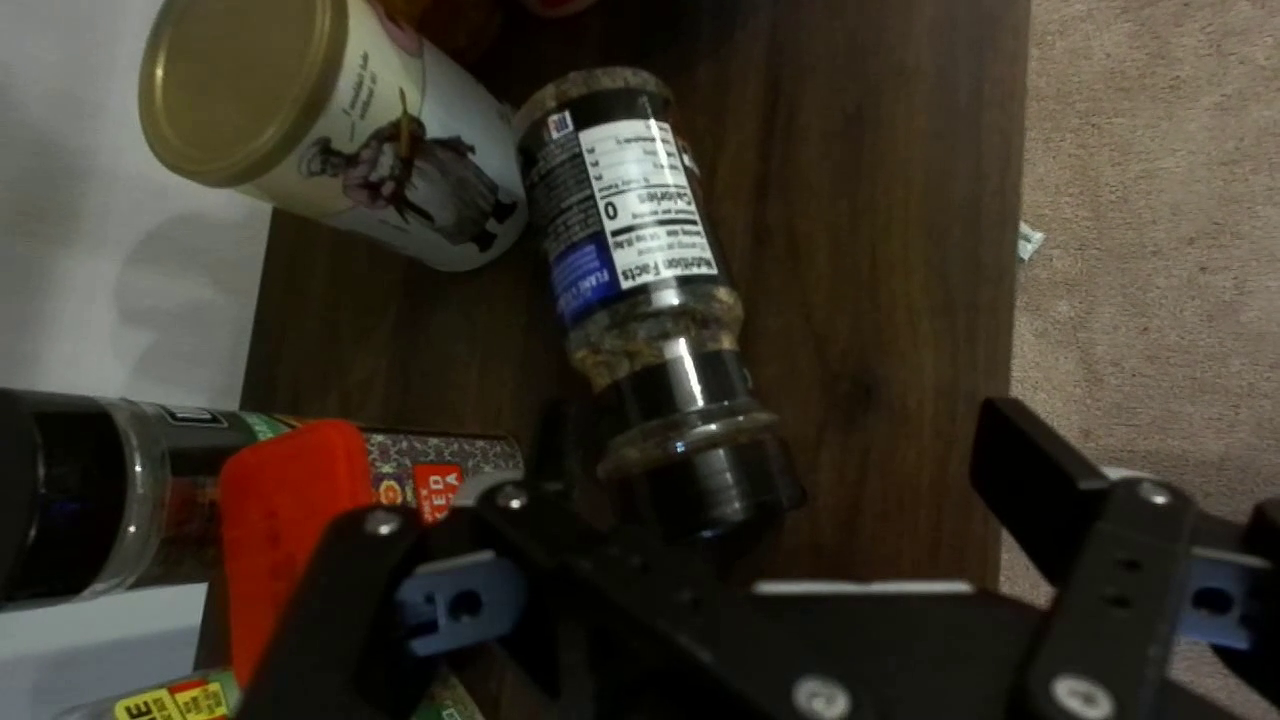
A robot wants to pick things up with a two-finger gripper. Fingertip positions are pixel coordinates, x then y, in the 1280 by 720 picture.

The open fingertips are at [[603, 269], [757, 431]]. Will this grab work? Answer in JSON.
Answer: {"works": false, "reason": "too_narrow"}

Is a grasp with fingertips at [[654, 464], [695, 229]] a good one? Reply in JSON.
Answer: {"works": false, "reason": "too_narrow"}

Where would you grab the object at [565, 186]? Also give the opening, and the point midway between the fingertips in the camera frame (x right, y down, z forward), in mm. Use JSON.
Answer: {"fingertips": [[561, 354], [774, 266]], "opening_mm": 71, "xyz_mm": [5, -14, 215]}

